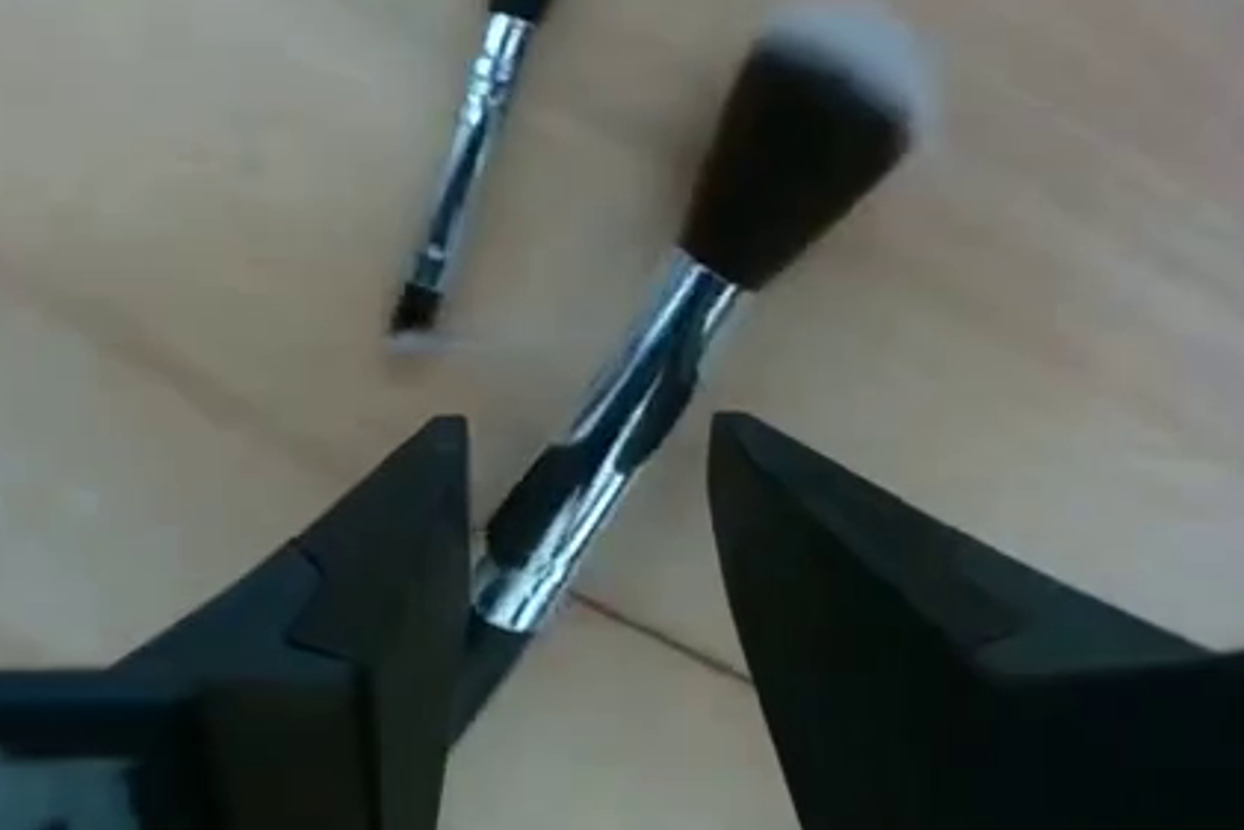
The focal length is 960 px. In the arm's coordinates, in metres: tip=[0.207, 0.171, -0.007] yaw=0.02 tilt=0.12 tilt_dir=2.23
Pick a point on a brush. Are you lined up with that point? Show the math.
Brush: at (828, 101)
Where the gripper would land: (609, 461)
Offset right in the image ≈ 0.020 m
Offset up in the image ≈ 0.040 m
Image right, in the arm's axes = (cos(yaw), sin(yaw)) = (cos(0.02), sin(0.02)) = (1.000, 0.020)
Image up, in the arm's axes = (-sin(yaw), cos(yaw)) = (-0.020, 1.000)
Move = offset right * image right + offset up * image up = 0.020 * (1.000, 0.020) + 0.040 * (-0.020, 1.000) = (0.019, 0.040) m
Target = tip + move = (0.207, 0.171) + (0.019, 0.040) = (0.226, 0.211) m
Distance to move = sqrt(0.019^2 + 0.040^2) = 0.044 m
Lined up (within 0.02 m)? 0.044 >= 0.02, so no
